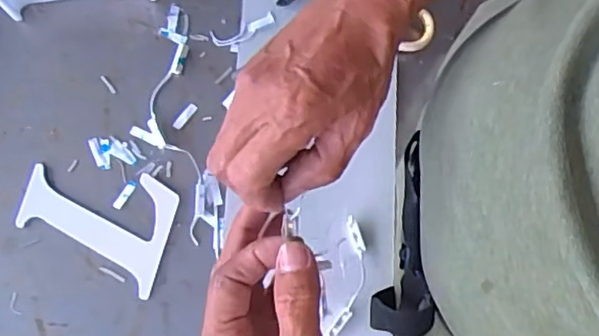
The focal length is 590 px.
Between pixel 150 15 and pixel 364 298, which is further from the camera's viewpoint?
pixel 150 15

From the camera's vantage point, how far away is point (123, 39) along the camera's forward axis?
511 millimetres

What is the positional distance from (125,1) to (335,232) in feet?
0.90

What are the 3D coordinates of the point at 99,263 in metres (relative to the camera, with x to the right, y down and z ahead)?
(-0.160, 0.076, 0.468)

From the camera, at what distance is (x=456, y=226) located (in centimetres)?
29.6

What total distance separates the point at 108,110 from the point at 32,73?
0.250ft

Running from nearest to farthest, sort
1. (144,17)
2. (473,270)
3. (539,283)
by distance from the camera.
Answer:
(539,283)
(473,270)
(144,17)

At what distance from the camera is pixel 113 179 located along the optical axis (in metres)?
0.48

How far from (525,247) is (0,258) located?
1.309 feet

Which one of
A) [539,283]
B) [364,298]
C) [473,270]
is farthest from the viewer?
[364,298]

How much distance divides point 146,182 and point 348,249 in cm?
17.5

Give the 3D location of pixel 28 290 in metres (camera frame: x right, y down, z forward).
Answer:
(-0.215, 0.097, 0.465)

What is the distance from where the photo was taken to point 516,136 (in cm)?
27.1

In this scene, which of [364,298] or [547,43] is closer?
[547,43]

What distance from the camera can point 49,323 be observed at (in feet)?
1.51

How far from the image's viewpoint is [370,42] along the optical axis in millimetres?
299

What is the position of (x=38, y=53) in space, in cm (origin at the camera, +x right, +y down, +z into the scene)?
(-22.7, -10.0, 50.9)

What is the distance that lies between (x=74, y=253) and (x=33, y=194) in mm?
59

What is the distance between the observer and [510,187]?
0.889 ft

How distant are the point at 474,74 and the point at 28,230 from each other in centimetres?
36.6

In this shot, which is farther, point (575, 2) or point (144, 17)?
point (144, 17)

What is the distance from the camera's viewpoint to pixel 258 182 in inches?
11.58

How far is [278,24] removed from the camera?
0.51m
